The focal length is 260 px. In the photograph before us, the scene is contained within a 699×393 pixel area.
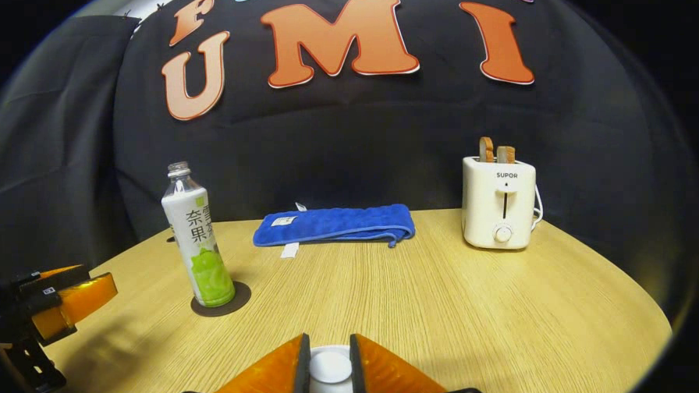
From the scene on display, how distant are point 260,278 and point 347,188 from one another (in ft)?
1.202

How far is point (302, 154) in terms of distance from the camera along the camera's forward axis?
24.61 inches

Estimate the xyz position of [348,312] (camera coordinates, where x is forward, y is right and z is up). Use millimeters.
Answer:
(256, 1, -149)

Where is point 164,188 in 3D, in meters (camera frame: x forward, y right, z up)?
(0.603, -0.548, 0.049)

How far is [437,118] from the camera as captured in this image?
1.813 feet

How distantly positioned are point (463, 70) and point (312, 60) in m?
0.366

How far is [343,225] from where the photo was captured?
50.7 centimetres

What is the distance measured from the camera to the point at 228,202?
685 mm

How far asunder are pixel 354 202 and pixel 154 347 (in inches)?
22.50

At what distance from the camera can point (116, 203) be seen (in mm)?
556

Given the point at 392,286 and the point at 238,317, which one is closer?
the point at 238,317

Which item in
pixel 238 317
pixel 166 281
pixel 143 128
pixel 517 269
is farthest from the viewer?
pixel 143 128

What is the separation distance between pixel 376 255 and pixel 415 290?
133mm

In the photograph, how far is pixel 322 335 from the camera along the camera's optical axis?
21.3 centimetres

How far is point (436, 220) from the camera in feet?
1.889

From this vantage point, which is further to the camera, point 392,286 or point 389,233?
point 389,233

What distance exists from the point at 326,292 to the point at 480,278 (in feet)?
0.712

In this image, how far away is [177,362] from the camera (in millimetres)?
150

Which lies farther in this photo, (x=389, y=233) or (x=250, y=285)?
(x=389, y=233)

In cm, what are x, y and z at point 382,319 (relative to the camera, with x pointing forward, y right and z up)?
(23.8, 3.9, -14.8)

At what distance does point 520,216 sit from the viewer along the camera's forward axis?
34.8cm

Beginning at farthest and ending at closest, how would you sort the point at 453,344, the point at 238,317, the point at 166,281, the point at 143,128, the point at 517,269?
the point at 143,128 > the point at 166,281 > the point at 517,269 > the point at 238,317 > the point at 453,344

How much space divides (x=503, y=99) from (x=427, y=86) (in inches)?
8.07
